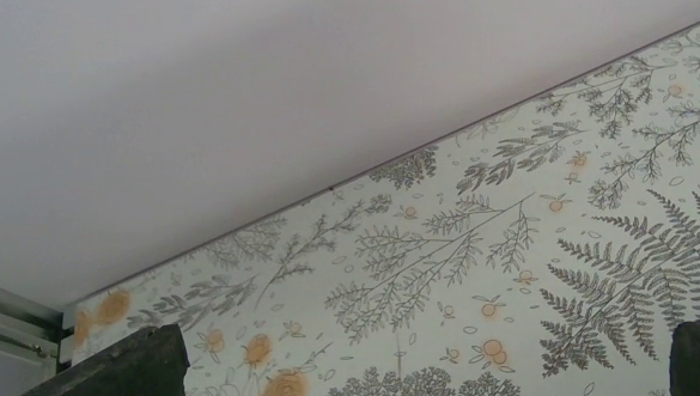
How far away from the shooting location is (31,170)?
1.170ft

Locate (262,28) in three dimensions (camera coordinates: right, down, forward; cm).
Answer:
(-5.1, -10.1, 31.0)

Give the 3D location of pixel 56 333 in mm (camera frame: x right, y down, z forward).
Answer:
(-247, 114, 482)

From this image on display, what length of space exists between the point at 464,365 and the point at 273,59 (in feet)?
0.741

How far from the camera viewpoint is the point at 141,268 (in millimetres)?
466

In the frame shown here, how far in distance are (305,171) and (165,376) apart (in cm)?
33.0

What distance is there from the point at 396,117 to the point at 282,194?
115 mm

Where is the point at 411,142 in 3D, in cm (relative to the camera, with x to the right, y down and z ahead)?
(5.1, -4.6, 42.5)

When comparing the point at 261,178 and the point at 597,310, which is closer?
the point at 597,310

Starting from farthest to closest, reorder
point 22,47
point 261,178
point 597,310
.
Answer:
point 261,178, point 597,310, point 22,47

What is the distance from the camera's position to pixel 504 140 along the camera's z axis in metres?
0.395

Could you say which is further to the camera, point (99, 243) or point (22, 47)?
point (99, 243)

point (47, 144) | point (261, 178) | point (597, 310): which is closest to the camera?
point (597, 310)

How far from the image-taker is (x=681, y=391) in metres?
0.086

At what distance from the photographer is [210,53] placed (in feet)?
1.035

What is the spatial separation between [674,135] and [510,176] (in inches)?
4.78

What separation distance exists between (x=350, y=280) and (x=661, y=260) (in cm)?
21.0

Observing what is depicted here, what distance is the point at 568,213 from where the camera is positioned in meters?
0.346

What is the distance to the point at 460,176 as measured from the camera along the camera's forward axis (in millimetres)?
393

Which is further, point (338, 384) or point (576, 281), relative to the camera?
point (338, 384)

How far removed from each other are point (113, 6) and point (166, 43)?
3.3 centimetres

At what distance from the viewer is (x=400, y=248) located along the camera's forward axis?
1.246ft

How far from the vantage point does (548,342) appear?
31.0 cm
